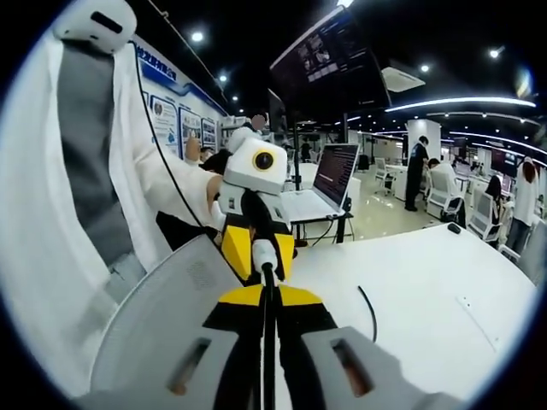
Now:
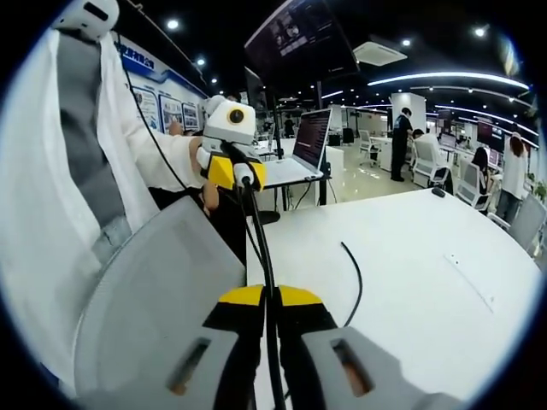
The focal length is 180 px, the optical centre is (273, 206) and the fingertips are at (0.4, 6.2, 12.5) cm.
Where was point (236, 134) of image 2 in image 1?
[262, 182]
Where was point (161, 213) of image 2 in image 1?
[176, 253]
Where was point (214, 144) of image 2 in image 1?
[234, 197]
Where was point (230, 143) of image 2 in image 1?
[254, 193]
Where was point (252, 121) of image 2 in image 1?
[283, 168]
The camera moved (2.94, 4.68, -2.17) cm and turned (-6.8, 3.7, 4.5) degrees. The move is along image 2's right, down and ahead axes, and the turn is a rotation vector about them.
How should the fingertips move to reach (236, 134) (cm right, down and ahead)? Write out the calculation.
In image 1: (262, 182)
Lens distortion: too large to triangulate
Estimated depth: about 26.0 cm
Right of the camera: about -5.8 cm
Down from the camera: about -11.1 cm
Offset = (right, down, depth) - fingertips = (-5.8, -11.1, 26.0) - (0.4, 6.2, 12.5) = (-6.2, -17.3, 13.5) cm
If I closed now, would that point be between the fingertips? no
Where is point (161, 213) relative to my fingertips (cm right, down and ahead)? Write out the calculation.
In image 1: (176, 253)
Lens distortion: too large to triangulate
Estimated depth: about 27.4 cm
Right of the camera: about -19.7 cm
Down from the camera: about 1.2 cm
Offset = (right, down, depth) - fingertips = (-19.7, 1.2, 27.4) - (0.4, 6.2, 12.5) = (-20.1, -5.0, 14.9) cm
If I closed now, would that point be between the fingertips? no
